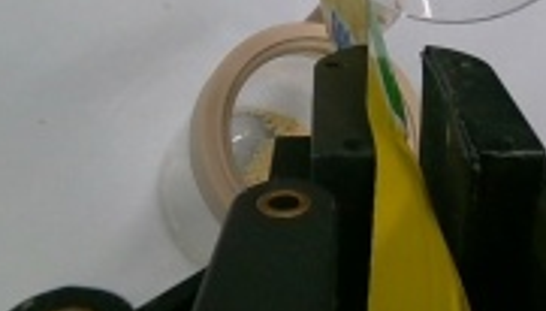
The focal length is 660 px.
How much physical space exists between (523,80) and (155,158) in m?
0.21

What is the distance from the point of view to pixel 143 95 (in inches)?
11.55

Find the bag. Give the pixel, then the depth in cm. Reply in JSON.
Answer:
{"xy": [402, 306], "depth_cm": 7.5}

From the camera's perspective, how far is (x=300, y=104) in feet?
1.03

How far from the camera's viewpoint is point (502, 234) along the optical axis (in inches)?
3.21

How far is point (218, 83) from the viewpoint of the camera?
0.675 feet

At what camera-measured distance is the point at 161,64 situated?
0.980 ft

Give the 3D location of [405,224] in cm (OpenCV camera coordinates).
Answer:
(1.7, 0.9, 8.3)

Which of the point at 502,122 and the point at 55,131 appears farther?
the point at 55,131

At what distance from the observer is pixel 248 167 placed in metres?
0.30

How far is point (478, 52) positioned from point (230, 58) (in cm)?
19.0

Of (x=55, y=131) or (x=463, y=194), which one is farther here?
(x=55, y=131)

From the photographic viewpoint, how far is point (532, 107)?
1.154 feet

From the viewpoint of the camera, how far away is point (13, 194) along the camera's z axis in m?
0.27

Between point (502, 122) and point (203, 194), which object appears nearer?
point (502, 122)

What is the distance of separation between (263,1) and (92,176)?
11.7 centimetres

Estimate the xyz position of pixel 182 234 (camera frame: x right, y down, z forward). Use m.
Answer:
(-0.037, 0.032, 0.284)

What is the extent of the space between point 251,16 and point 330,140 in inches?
9.44
